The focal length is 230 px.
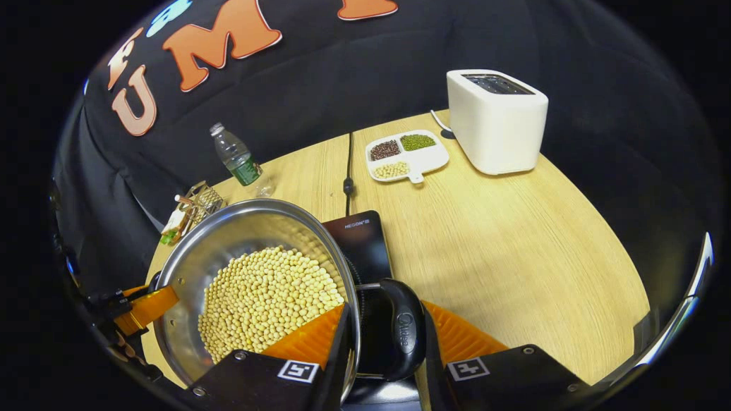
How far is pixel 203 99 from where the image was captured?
418 millimetres

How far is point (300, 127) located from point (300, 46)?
0.27 meters

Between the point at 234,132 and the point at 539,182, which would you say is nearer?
the point at 539,182

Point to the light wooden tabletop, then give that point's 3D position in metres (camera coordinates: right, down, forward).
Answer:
[505, 245], at (0.183, 0.060, 0.252)

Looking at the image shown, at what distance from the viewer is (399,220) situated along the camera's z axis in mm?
334

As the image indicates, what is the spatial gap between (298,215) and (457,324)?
15.2 centimetres

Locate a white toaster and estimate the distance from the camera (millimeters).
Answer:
(497,119), 252 millimeters

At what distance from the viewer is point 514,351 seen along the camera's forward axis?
57 millimetres

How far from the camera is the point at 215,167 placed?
56.3 centimetres

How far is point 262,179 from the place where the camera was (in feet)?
1.62

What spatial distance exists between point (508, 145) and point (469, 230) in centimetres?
16.0

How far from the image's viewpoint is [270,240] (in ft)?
0.77

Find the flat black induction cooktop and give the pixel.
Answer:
[364,242]

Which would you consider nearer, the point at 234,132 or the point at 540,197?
the point at 540,197

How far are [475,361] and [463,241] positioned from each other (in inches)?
9.32

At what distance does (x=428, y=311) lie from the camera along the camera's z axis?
0.393 feet

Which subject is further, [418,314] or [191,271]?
[191,271]

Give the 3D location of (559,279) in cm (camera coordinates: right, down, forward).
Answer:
(23.8, 10.5, 18.8)

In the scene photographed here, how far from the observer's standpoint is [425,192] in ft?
1.18

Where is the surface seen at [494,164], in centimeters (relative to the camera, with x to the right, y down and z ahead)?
(20.7, -7.6, 31.6)
